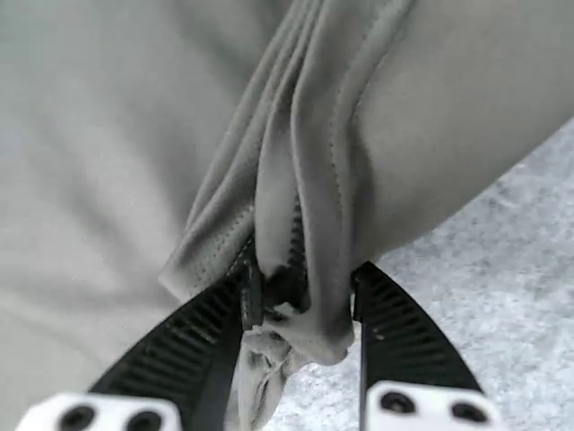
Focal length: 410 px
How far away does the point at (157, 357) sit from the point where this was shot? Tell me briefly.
Around 90 millimeters.
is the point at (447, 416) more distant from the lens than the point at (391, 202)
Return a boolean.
False
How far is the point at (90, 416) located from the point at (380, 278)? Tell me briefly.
Close to 79 millimeters.
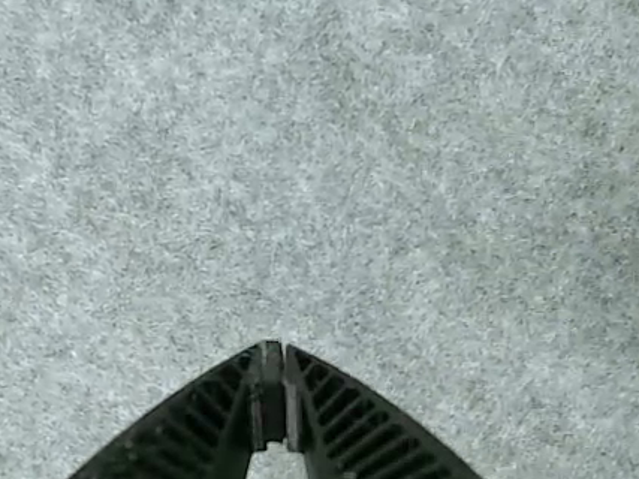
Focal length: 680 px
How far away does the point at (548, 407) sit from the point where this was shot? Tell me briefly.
Around 253 millimeters.
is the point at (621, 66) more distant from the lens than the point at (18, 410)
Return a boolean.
False
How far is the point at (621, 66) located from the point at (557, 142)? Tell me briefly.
Close to 32 millimeters.
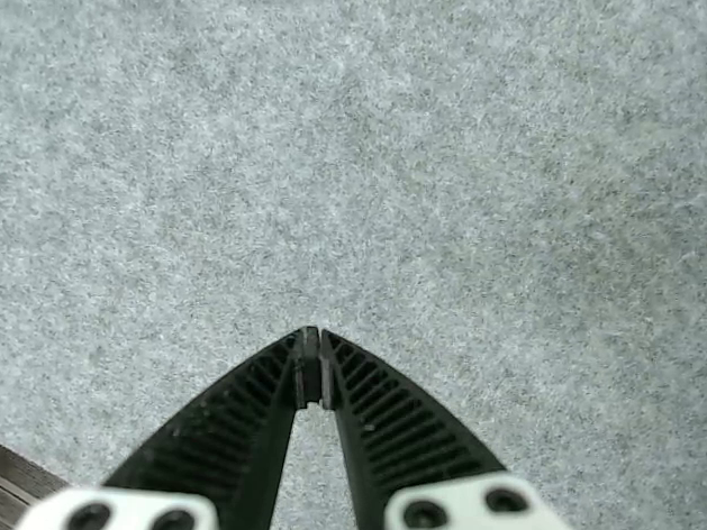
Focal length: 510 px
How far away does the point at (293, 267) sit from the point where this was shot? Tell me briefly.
Around 252 millimeters.
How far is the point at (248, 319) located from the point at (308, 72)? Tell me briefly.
Close to 123 millimeters.
